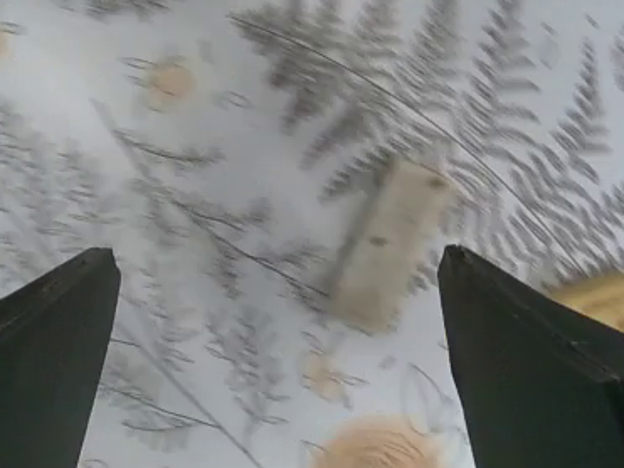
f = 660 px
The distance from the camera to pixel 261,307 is 22.3 cm.
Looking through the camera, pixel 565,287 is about 22.1 cm away.
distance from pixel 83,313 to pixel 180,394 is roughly 11.4 cm
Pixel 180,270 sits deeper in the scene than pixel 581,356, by 13.2 cm.
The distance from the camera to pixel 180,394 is 22.9 cm.
